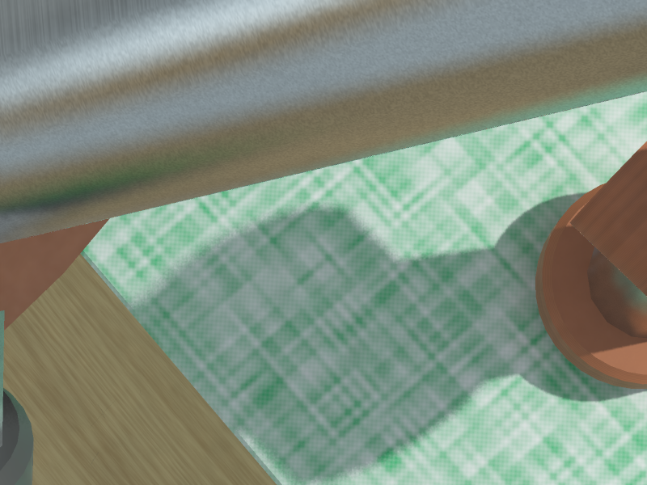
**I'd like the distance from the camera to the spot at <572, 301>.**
approximately 78.1 centimetres

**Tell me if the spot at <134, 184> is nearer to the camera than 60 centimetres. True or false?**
true

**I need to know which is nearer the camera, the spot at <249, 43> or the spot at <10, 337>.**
the spot at <249, 43>

